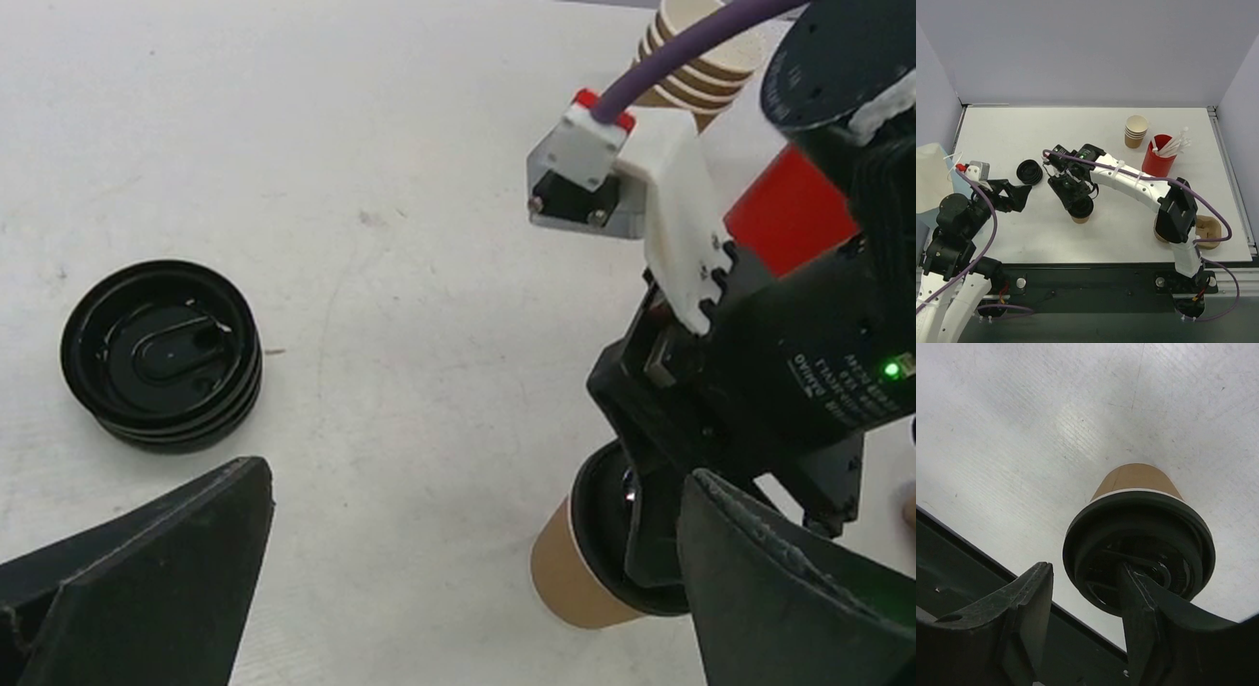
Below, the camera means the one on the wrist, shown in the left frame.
**Question:** Distance the end effector must still advance to come level with the small brown paper cup at (x=578, y=573)?
A: 8 centimeters
B: 57 centimeters
C: 30 centimeters
D: 16 centimeters
**Answer:** A

**Question:** The small brown paper cup at (x=578, y=573), left of the hand or right of it?
A: right
B: left
**Answer:** A

